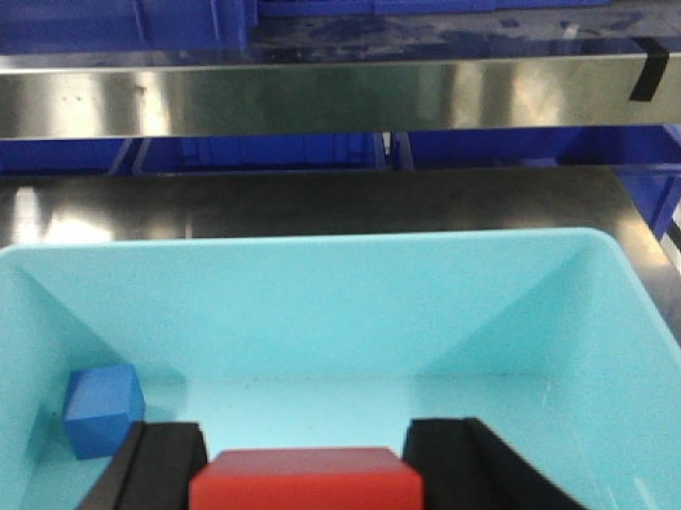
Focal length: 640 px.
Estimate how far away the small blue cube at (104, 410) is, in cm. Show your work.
Actual size ≈ 4.6 cm
Endpoints: (64, 417), (144, 405)
Apparent size = √((144 − 64)² + (417 − 405)²) = 81 px
Depth = focal length × actual size / apparent size = 640 × 4.6 / 81 = 36.3 cm
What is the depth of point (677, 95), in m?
0.516
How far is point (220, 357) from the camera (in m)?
0.382
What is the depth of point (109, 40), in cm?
56.2
